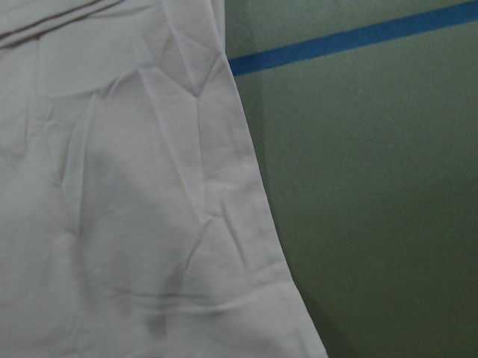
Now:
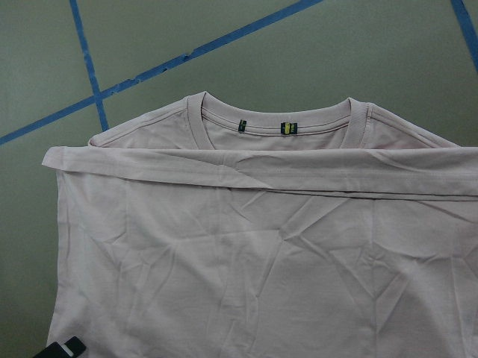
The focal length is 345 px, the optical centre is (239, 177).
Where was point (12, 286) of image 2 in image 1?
out of view
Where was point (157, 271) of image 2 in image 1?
out of view
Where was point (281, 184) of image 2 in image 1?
out of view
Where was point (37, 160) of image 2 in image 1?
out of view
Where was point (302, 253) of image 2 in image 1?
out of view
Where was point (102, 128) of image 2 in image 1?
out of view
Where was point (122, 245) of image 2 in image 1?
out of view
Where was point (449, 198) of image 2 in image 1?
out of view
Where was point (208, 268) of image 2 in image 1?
out of view
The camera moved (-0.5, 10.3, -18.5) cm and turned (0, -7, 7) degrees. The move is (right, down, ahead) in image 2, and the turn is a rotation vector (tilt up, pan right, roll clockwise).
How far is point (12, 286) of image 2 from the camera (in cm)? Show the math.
In image 1: out of view, so can't triangulate
Depth by eye ≈ 45.7 cm
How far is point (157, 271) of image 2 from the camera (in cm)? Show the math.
In image 1: out of view, so can't triangulate
Depth by eye ≈ 39.4 cm
